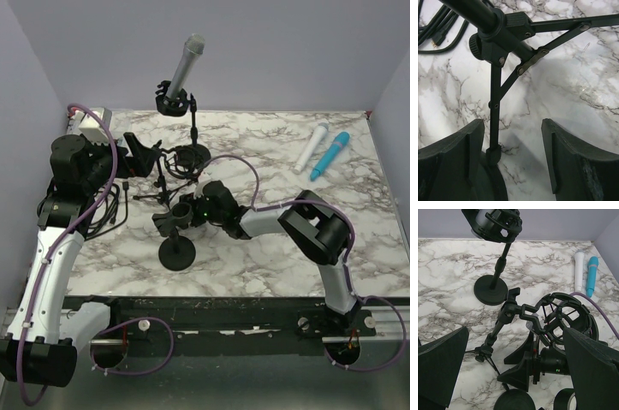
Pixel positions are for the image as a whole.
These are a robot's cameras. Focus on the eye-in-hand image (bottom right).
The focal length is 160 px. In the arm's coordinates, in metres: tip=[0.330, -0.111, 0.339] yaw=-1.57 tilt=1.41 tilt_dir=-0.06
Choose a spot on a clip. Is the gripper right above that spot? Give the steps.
Clip: pixel (495, 221)
Where the gripper would land: (476, 378)
Offset right in the picture ≈ -0.031 m (as if seen from straight overhead; perspective puts the point's pixel right of the landing spot)
Offset up in the picture ≈ 0.175 m
Picture right, in the arm's axes = (cos(yaw), sin(yaw)) = (cos(-1.57), sin(-1.57)) = (0.001, -1.000)
Picture up, in the arm's axes = (-sin(yaw), cos(yaw)) = (1.000, 0.001)
Move = offset right * picture right + offset up * picture up = -0.031 * (0.001, -1.000) + 0.175 * (1.000, 0.001) = (0.175, 0.031) m
Goal = tip + move = (0.330, -0.111) + (0.175, 0.031) = (0.505, -0.080) m
Distance to move = sqrt(0.175^2 + 0.031^2) = 0.178 m
Lined up (within 0.02 m)? 0.178 >= 0.02, so no
